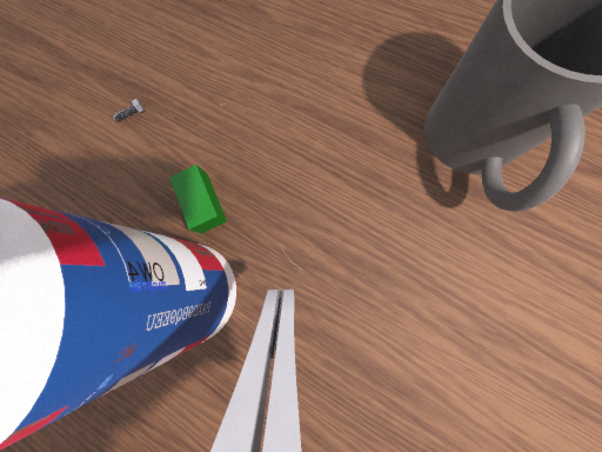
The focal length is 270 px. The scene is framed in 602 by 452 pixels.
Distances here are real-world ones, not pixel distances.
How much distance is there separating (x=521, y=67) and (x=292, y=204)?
13.7 centimetres

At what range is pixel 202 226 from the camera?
0.187 meters

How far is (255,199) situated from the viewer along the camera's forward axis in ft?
0.656

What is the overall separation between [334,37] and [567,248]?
221 millimetres

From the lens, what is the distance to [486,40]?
0.119 meters

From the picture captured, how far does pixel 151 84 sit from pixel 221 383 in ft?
0.777

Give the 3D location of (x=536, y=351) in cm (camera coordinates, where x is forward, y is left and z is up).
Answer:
(16.5, -14.2, -7.5)

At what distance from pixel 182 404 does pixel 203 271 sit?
102 millimetres

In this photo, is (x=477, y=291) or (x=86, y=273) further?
(x=477, y=291)

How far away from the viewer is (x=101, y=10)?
0.246 meters

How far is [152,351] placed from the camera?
10.6cm

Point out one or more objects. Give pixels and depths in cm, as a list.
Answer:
- bolt [129, 111]: 21.7 cm
- mug [521, 95]: 11.6 cm
- block [198, 199]: 18.4 cm
- bottle [94, 310]: 7.5 cm

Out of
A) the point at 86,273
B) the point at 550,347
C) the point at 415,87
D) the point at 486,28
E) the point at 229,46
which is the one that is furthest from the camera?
the point at 229,46

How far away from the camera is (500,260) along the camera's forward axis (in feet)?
0.576

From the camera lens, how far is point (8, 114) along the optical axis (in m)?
0.237

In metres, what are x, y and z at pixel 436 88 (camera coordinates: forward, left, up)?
(0.200, -0.099, 0.100)

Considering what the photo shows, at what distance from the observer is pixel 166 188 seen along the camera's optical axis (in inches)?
8.22

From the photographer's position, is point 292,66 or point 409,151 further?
point 292,66
